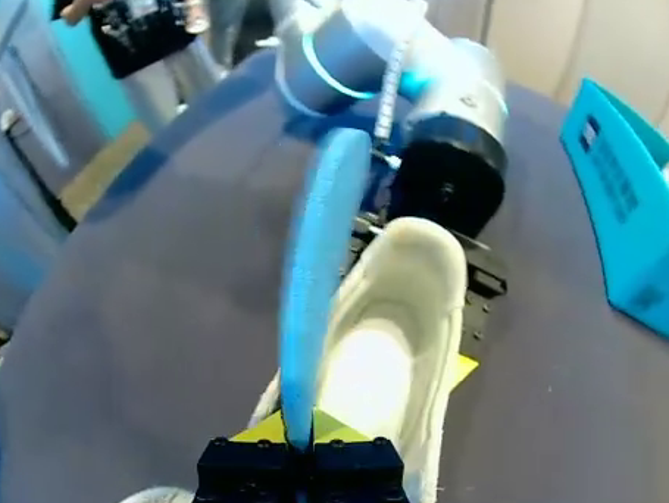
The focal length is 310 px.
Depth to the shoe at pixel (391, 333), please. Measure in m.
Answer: That's 0.143 m.
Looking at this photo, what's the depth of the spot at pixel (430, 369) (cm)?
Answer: Depth: 13.4 cm.
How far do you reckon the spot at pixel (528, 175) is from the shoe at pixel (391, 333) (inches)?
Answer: About 13.8 in, straight-line.
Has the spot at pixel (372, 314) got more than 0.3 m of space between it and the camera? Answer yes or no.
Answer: no
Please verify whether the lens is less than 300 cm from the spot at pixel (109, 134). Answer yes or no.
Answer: yes
